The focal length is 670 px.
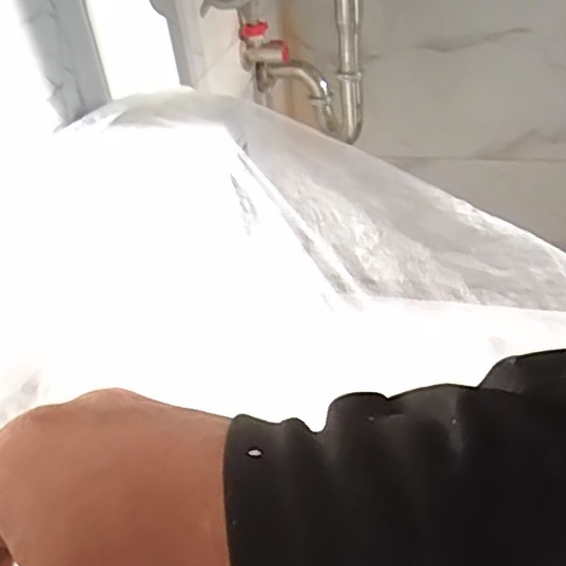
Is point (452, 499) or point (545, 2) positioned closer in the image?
point (452, 499)

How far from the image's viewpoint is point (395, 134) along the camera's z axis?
123.2 centimetres

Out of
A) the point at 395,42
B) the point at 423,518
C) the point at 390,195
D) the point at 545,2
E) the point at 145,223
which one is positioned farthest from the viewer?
the point at 395,42

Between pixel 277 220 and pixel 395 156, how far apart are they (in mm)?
764

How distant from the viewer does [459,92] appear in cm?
115.0

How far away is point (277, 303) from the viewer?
1.798 feet

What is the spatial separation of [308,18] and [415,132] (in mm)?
285

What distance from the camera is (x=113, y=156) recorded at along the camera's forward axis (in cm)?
51.9

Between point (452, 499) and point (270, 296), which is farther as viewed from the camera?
point (270, 296)

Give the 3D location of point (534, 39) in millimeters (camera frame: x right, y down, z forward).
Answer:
(401, -388, 1043)

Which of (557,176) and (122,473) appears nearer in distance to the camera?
(122,473)

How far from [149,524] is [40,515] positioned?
2.3 cm

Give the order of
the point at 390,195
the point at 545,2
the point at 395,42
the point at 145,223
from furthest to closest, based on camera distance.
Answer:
the point at 395,42 → the point at 545,2 → the point at 390,195 → the point at 145,223

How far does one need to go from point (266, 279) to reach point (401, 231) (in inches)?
5.38

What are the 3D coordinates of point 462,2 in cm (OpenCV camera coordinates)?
(28.6, -44.8, 104.4)

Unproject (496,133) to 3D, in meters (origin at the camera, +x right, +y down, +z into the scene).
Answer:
(0.379, -0.265, 1.168)

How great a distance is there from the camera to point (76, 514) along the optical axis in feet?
0.45

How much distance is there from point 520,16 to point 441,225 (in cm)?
61.0

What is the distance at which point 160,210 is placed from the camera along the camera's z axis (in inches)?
20.81

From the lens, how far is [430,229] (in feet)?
1.96

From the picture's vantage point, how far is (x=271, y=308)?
1.796 ft

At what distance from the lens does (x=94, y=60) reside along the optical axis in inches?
22.94

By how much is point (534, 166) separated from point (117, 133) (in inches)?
34.49
